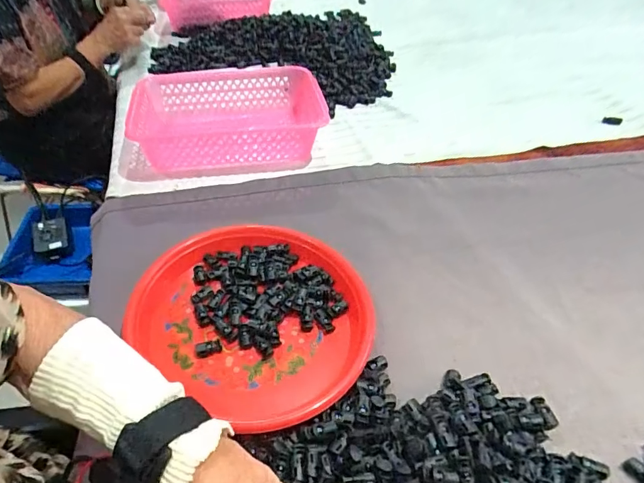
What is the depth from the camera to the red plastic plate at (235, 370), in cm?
48.0
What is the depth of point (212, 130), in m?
0.698
